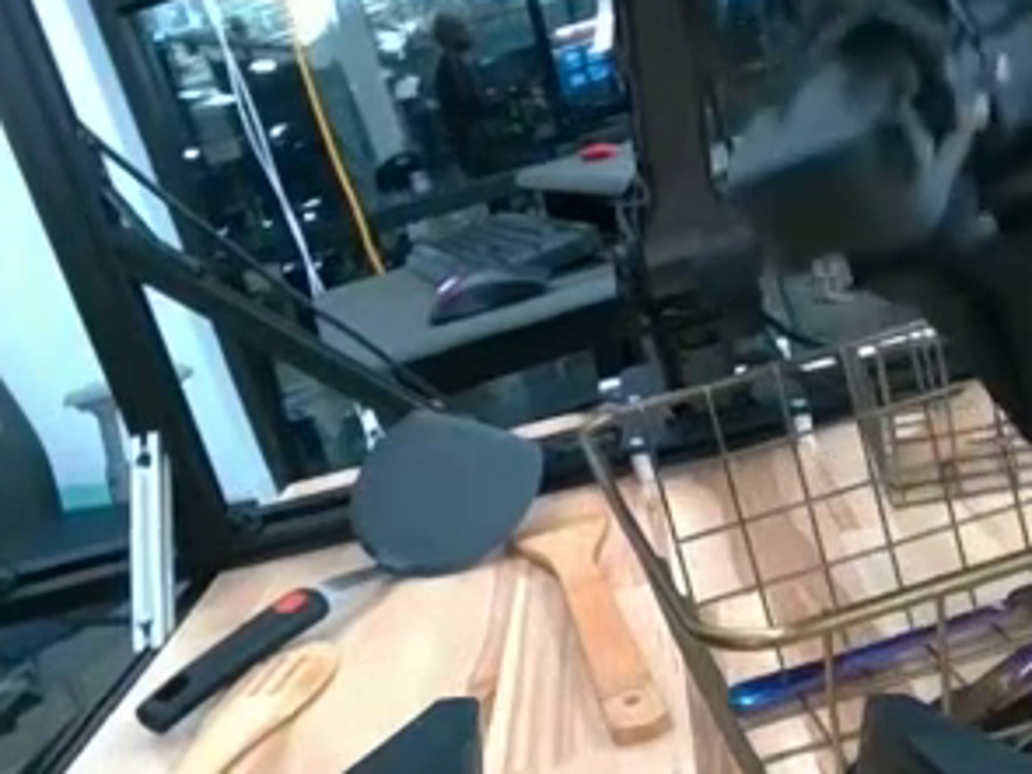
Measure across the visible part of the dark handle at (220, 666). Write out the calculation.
Actual span ~ 11.8 cm
Edges: (142, 723), (320, 594)
Span in pixels = sqrt((320 - 142)**2 + (723 - 594)**2) = 220 px
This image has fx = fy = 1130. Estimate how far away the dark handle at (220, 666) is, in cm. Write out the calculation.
Depth = focal length * actual span / span in pixels = 1130 * 11.8 / 220 = 60.6 cm
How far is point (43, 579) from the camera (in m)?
0.86
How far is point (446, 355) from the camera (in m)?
1.10
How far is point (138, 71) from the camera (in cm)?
364.6
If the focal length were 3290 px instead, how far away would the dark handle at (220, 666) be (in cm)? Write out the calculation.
Depth = focal length * actual span / span in pixels = 3290 * 11.8 / 220 = 176.5 cm
